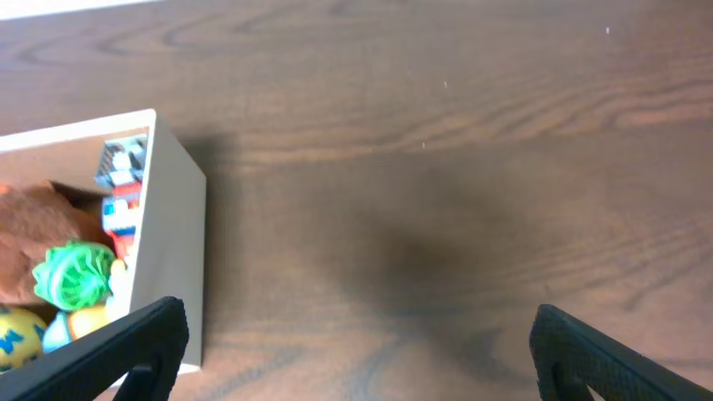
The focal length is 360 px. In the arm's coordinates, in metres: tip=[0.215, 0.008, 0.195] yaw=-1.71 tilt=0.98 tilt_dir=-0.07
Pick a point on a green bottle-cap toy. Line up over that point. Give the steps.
Green bottle-cap toy: at (70, 274)
Spot straight below the gripper: (380, 386)
Error right in the image ≈ -0.218 m
Error up in the image ≈ 0.065 m
Image right, in the arm's axes = (cos(yaw), sin(yaw)) = (cos(-1.71), sin(-1.71)) = (-0.139, -0.990)
Image up, in the arm's axes = (-sin(yaw), cos(yaw)) = (0.990, -0.139)
Move = error right · image right + error up · image up = -0.218 · (-0.139, -0.990) + 0.065 · (0.990, -0.139) = (0.095, 0.207) m
Target = tip + move = (0.215, 0.008) + (0.095, 0.207) = (0.310, 0.215) m
Length of the move = √(0.095² + 0.207²) = 0.228 m
Lined up already (within 0.02 m)? 0.228 ≥ 0.02, so no
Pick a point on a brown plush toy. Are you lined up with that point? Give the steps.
Brown plush toy: at (42, 222)
Spot straight below the gripper: (380, 386)
Error right in the image ≈ -0.249 m
Error up in the image ≈ 0.103 m
Image right, in the arm's axes = (cos(yaw), sin(yaw)) = (cos(-1.71), sin(-1.71)) = (-0.139, -0.990)
Image up, in the arm's axes = (-sin(yaw), cos(yaw)) = (0.990, -0.139)
Move = error right · image right + error up · image up = -0.249 · (-0.139, -0.990) + 0.103 · (0.990, -0.139) = (0.137, 0.232) m
Target = tip + move = (0.215, 0.008) + (0.137, 0.232) = (0.352, 0.240) m
Length of the move = √(0.137² + 0.232²) = 0.269 m
Lined up (within 0.02 m)? 0.269 ≥ 0.02, so no
